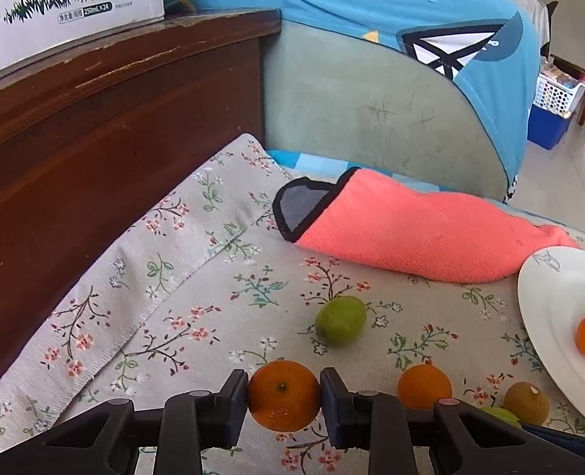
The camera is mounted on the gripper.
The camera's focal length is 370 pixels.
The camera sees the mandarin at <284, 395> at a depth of 13 cm.
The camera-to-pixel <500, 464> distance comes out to 6 cm.
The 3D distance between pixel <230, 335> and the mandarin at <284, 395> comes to 12 cm.
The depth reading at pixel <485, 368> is 21 cm.
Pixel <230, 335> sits 24 cm from the camera.
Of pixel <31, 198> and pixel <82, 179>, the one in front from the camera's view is pixel <31, 198>.
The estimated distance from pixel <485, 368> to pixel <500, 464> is 18 cm.
